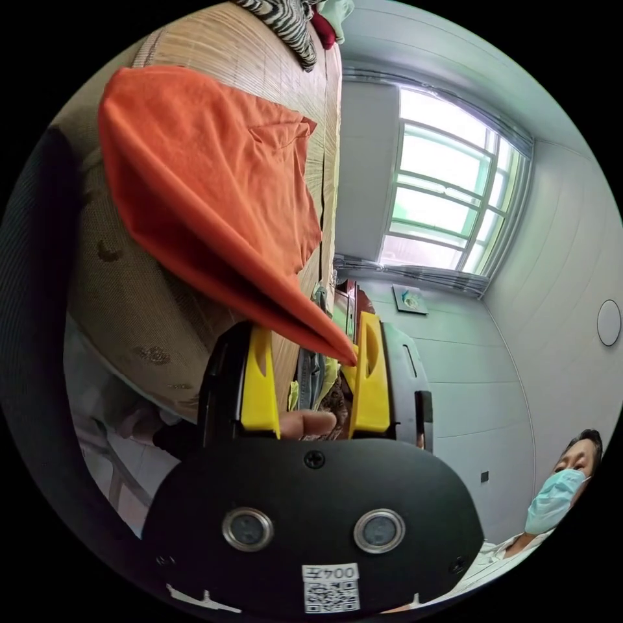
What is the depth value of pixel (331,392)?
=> ~0.76 meters
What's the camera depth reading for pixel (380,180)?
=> ~1.79 meters
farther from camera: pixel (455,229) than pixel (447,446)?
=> Yes
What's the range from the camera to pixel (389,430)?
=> ~0.06 meters
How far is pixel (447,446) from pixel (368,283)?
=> ~2.37 meters
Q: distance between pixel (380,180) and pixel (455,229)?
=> ~1.36 meters
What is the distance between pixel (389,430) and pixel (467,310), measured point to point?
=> ~3.44 meters
